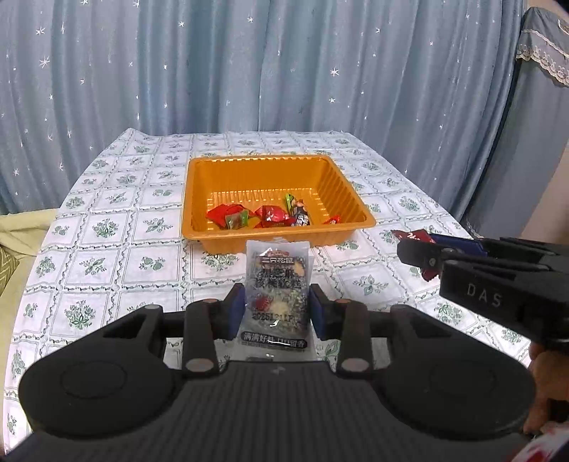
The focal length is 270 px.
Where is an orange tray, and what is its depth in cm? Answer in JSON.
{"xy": [255, 182], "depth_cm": 50.6}
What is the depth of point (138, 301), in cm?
29.8
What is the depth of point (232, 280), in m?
0.347
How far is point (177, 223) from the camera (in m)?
0.426
